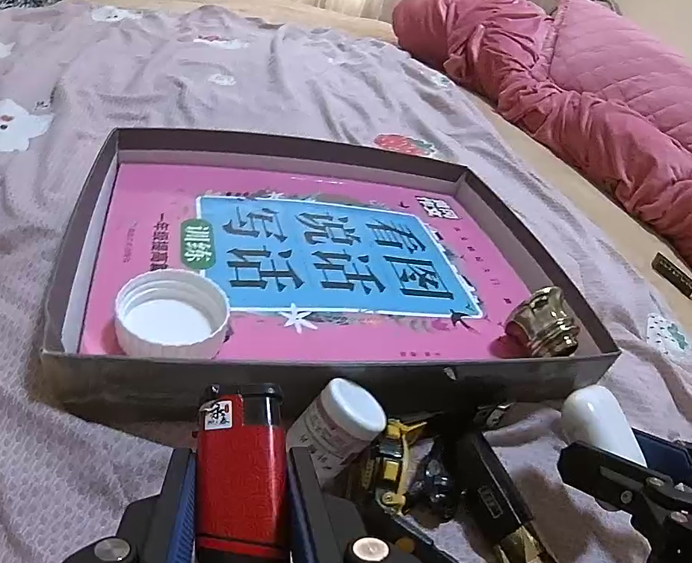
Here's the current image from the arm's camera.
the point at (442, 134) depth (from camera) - 24 in.
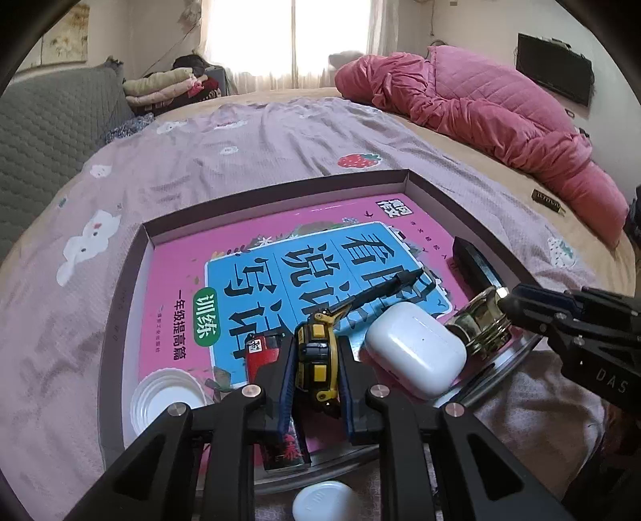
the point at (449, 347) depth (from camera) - 5 in.
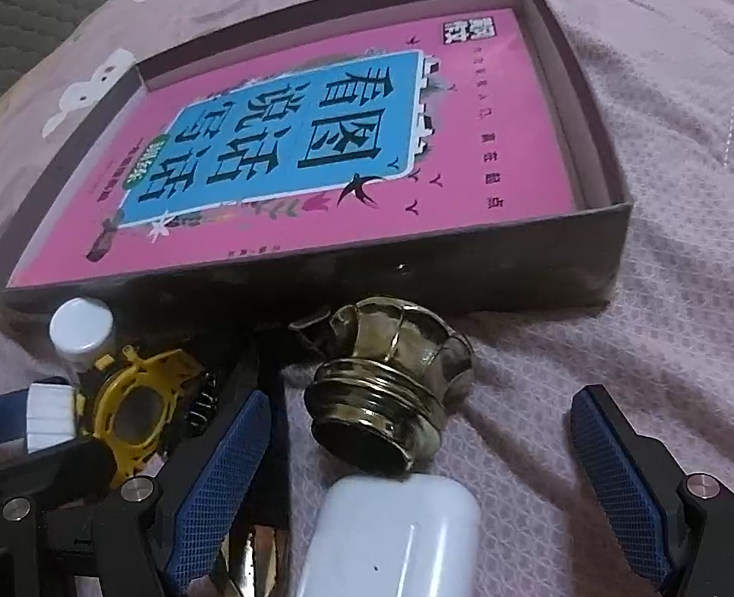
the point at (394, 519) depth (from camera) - 4 in.
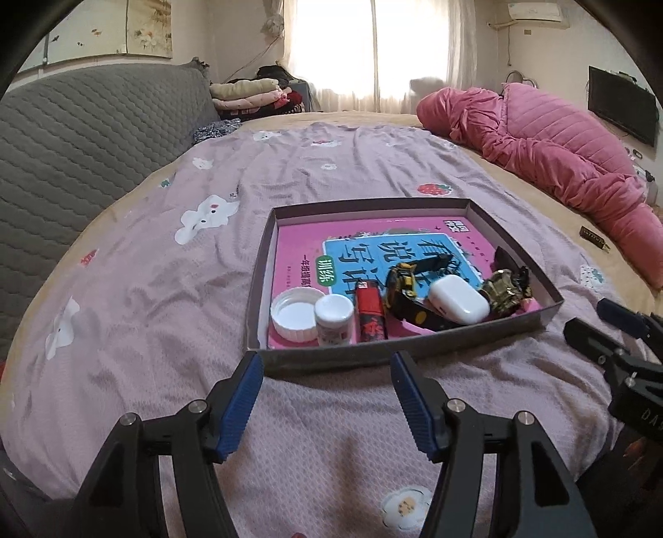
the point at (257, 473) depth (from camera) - 5 in.
